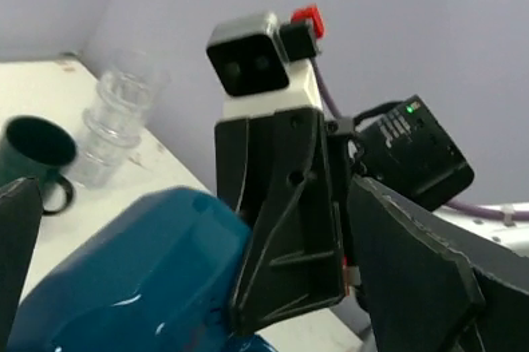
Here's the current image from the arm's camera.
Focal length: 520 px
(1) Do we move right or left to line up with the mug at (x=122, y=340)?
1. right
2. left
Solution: 2
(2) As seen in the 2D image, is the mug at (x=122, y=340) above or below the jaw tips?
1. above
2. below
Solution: 2
